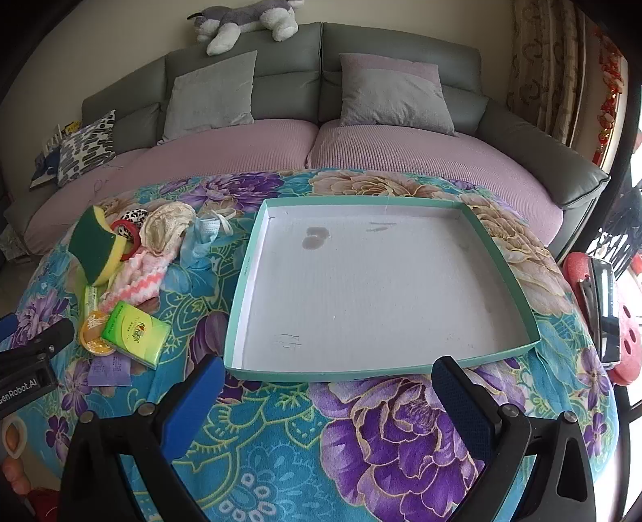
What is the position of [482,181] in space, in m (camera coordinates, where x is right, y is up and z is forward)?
(0.384, 0.200, 0.488)

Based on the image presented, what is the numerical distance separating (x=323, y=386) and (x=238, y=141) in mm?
664

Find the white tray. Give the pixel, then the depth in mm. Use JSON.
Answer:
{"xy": [362, 372], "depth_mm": 164}

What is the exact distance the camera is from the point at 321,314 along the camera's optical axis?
0.227 m

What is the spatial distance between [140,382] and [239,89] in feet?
3.153

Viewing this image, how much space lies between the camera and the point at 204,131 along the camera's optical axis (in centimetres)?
74.4

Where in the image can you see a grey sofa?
[524,151]

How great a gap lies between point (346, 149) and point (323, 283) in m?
0.425

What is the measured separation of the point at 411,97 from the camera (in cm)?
67.2

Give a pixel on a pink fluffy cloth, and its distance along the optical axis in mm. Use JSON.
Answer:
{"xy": [137, 276], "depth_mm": 235}

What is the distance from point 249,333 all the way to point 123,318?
128mm

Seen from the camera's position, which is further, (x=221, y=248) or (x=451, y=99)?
(x=451, y=99)

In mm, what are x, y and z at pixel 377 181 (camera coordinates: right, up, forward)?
(98, 140, 416)

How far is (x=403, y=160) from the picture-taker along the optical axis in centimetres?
51.2

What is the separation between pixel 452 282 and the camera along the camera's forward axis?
246mm

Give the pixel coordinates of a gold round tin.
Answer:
[92,331]

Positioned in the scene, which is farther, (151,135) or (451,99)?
(151,135)

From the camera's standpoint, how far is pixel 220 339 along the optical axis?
21.2cm

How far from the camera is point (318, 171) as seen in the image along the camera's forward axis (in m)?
0.449

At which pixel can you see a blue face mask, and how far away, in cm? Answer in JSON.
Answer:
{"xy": [208, 229], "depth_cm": 26.6}

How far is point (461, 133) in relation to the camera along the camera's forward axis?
0.778m

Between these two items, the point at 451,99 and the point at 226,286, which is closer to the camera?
the point at 226,286

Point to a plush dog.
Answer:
(245, 21)
